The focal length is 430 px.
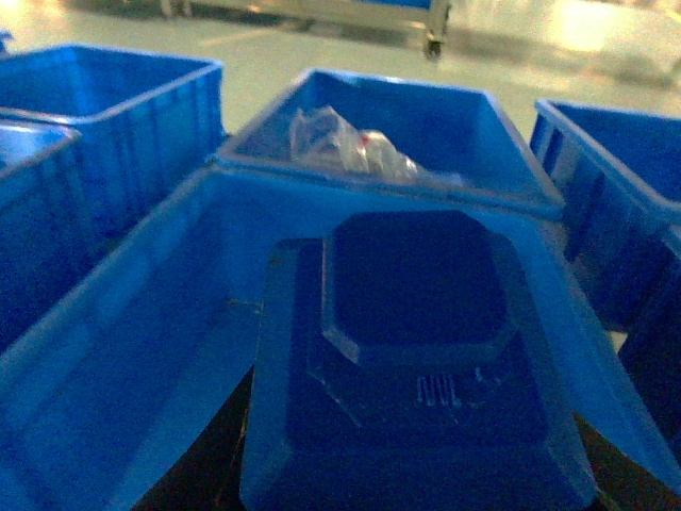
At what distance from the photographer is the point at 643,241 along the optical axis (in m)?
0.432

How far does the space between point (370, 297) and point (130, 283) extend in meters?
0.269

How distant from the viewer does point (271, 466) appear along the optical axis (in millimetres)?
57

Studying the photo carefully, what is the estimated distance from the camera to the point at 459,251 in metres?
0.071

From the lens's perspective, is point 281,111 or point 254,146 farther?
point 281,111

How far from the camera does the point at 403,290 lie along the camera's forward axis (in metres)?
0.066

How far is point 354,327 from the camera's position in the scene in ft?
0.207

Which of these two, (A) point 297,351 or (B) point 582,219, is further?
(B) point 582,219

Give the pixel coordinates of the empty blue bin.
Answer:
(137, 352)

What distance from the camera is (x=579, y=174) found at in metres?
0.599

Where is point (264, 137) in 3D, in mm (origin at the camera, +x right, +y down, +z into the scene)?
(-109, -161, 540)

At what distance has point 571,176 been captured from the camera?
2.054ft

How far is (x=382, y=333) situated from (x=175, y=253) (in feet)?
1.048

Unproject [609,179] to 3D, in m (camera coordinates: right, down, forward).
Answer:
(0.311, -0.103, 0.511)

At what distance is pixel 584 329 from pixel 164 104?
2.051 feet

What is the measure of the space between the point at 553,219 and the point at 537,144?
0.416 m

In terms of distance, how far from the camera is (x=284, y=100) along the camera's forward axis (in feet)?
2.079

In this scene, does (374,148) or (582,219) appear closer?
(582,219)
